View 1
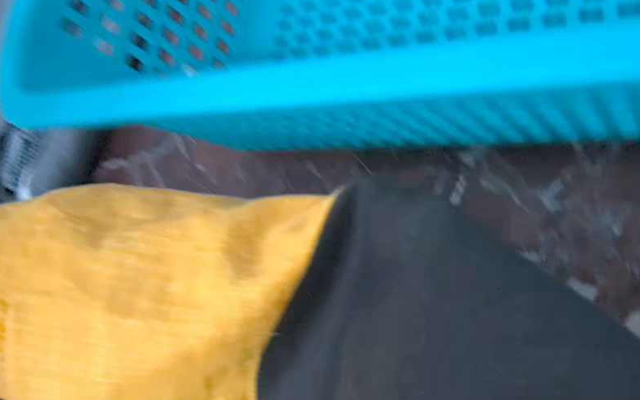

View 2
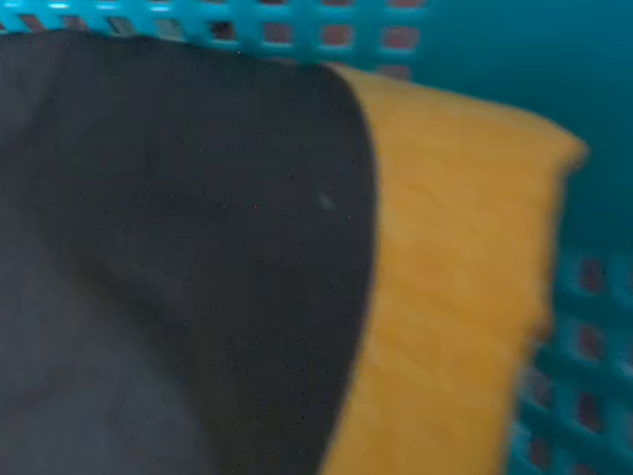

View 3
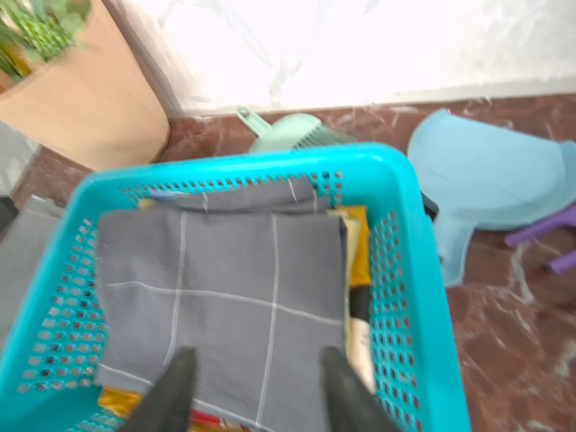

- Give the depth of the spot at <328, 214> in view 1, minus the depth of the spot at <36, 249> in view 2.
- 0.021 metres
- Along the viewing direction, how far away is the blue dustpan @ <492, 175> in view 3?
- 0.294 metres
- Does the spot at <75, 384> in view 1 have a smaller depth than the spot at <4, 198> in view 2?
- Nope
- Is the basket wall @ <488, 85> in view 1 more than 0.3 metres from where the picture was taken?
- Nope
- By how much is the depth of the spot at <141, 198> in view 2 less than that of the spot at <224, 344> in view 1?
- 0.035 metres
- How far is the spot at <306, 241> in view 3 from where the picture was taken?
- 0.232 metres
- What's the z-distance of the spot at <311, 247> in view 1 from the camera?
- 0.153 metres
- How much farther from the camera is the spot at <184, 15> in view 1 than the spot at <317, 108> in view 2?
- 0.202 metres
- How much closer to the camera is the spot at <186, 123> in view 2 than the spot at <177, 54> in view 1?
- 0.193 metres
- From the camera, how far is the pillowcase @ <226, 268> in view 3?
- 0.239 metres
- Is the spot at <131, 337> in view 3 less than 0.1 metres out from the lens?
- Nope
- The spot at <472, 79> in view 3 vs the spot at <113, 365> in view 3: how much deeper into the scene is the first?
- 0.136 metres
